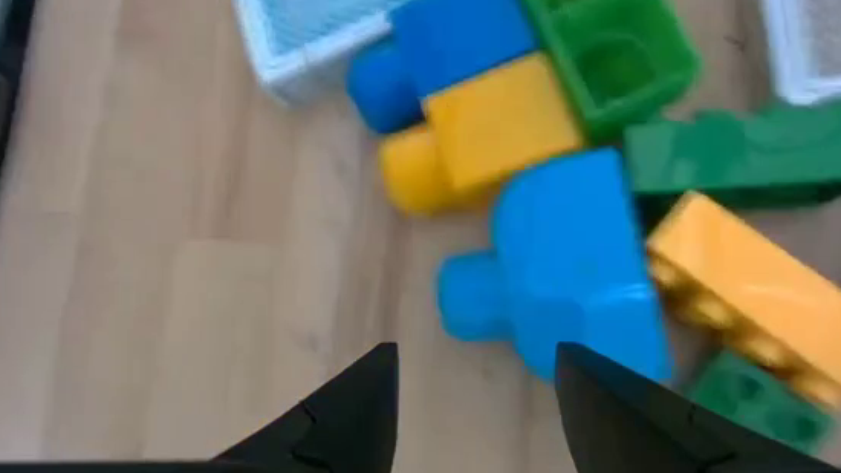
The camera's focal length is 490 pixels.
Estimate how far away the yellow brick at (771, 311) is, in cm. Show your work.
Real size ≈ 2.5 cm
Endpoints: (745, 351), (803, 266)
Size in pixels = √((803 - 745)² + (351 - 266)²) = 103 px
Distance from the camera = focal length · real size / size in pixels = 490 · 2.5 / 103 = 11.9 cm
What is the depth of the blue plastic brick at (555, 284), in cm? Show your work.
Real size ≈ 5.7 cm
Endpoints: (441, 316), (644, 260)
Size in pixels = √((644 - 441)² + (316 - 260)²) = 211 px
Distance from the camera = focal length · real size / size in pixels = 490 · 5.7 / 211 = 13.2 cm
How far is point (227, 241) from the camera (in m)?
0.188
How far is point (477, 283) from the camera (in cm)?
13.8
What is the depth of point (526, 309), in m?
0.133
